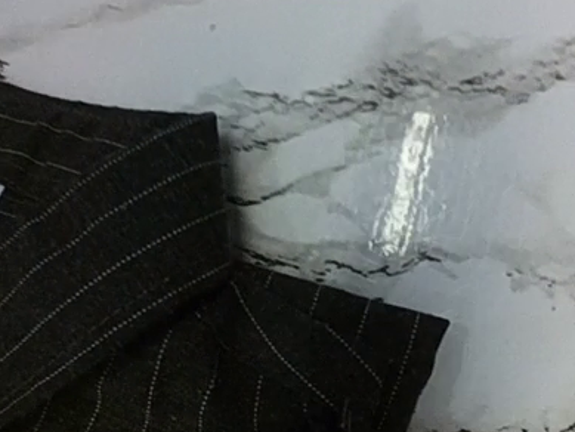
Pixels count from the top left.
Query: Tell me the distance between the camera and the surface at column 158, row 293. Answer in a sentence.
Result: That's 0.108 m.
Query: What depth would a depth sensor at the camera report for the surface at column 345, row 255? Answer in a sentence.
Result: The surface at column 345, row 255 sits about 0.126 m away.
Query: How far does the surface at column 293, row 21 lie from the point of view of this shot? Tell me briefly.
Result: Depth: 0.138 m.
